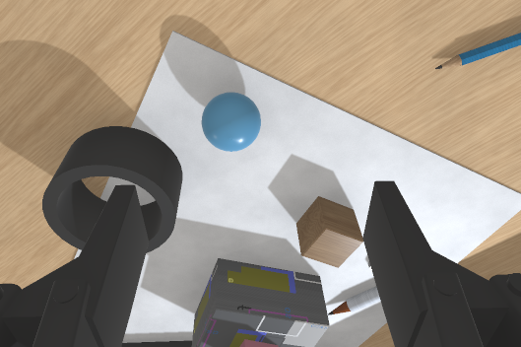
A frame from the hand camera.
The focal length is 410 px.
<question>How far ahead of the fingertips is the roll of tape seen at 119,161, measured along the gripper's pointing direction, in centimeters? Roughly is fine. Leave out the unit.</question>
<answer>14</answer>
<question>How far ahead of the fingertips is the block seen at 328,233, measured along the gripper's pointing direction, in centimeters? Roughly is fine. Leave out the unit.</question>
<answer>15</answer>
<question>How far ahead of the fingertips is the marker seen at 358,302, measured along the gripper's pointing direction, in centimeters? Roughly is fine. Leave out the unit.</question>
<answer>17</answer>
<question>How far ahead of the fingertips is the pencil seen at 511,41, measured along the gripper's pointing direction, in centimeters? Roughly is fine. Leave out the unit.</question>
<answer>18</answer>
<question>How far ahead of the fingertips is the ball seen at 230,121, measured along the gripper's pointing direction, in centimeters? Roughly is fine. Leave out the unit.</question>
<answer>15</answer>
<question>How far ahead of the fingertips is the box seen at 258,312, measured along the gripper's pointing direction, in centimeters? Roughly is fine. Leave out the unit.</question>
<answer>13</answer>
